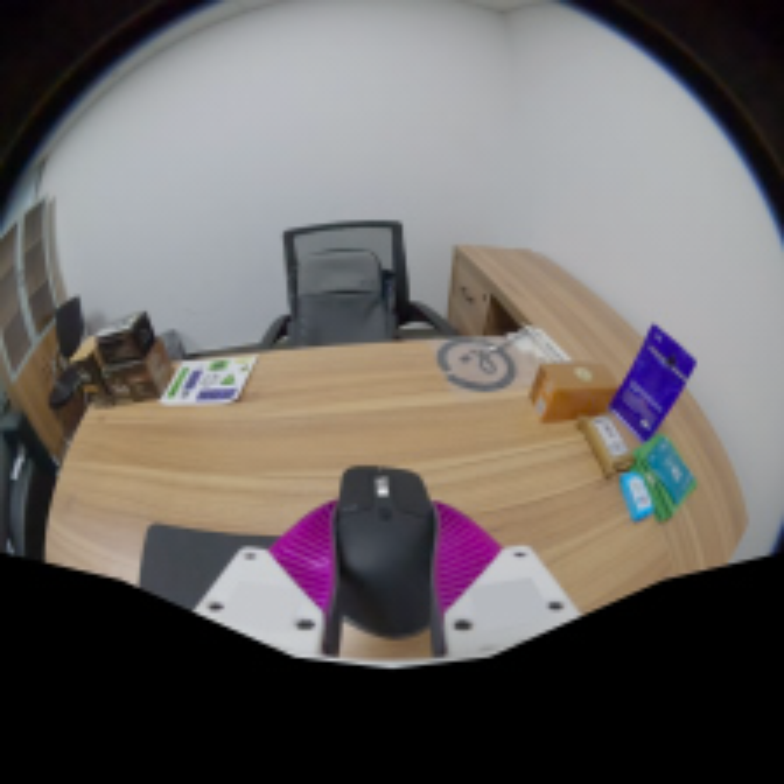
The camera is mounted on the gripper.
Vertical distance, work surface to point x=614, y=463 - 3 cm
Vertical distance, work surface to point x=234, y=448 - 0 cm
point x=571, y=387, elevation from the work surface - 8 cm
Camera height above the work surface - 36 cm
